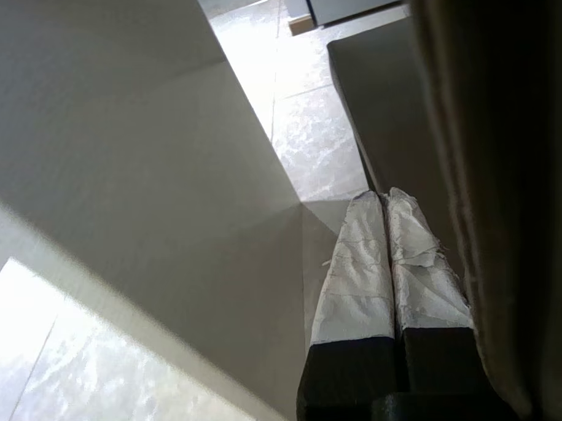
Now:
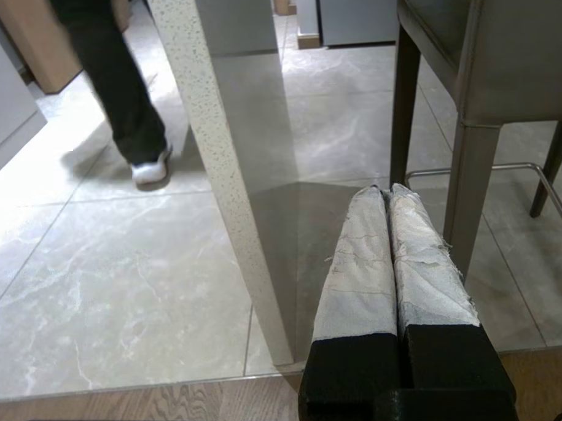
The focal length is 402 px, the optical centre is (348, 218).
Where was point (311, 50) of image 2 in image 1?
[306, 33]
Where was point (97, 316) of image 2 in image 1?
[112, 396]
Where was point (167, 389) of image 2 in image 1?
out of view
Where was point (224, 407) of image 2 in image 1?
out of view
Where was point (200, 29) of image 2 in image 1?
out of view
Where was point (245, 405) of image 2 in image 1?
out of view
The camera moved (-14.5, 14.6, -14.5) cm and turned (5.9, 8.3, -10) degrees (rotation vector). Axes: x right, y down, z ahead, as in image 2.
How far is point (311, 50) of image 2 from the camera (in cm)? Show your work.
Same point in image 1: (306, 33)
Lens distortion: small
Without the rotation = (306, 33) rotated by (-5.9, -8.3, 10) degrees = (278, 69)
Parallax in x = 278 − 311 = -33 px
Pixels from centre = 278 − 348 = -70 px
Depth = (focal length × move right − pixels from centre × move ahead) ÷ parallax = (402 × (-14.5) − (-70) × (-14.5)) ÷ (-33) = (-5829 − 1015) ÷ (-33) = -6844 ÷ (-33) = 207.4 cm
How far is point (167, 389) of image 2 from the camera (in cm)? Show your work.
Same point in image 1: out of view, so can't triangulate
Depth ≈ 76.5 cm
